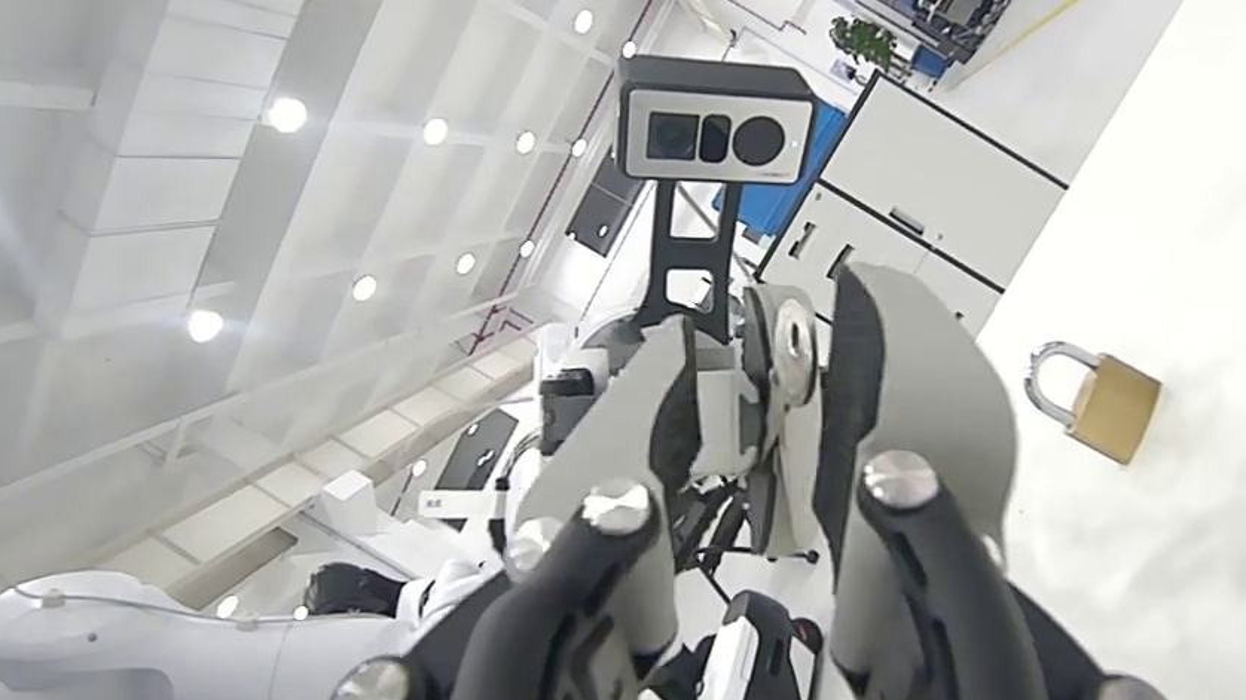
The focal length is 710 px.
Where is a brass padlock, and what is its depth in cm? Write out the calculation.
Position in the image: (1115, 403)
Edge pixels: (1068, 434), (1107, 355)
Size in the image = sqrt((1107 - 1068)**2 + (434 - 355)**2) = 88 px
Real size ~ 4.2 cm
Distance = focal length * real size / size in the image = 710 * 4.2 / 88 = 33.9 cm
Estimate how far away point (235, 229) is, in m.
3.994
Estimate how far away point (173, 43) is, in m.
3.015
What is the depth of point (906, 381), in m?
0.098
